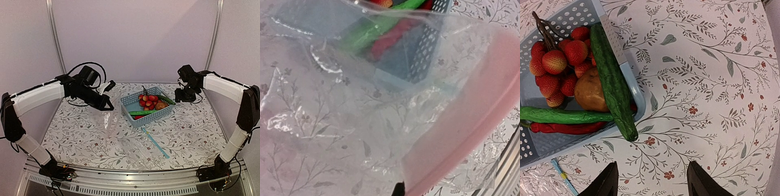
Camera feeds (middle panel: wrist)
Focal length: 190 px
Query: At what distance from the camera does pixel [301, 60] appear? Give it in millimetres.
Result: 256
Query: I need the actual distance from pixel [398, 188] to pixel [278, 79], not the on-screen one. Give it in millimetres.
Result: 243
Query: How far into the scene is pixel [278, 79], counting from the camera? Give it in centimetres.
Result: 24.6
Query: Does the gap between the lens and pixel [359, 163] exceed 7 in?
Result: yes
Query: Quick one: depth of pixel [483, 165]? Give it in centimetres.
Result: 33.0
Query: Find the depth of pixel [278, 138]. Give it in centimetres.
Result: 23.7
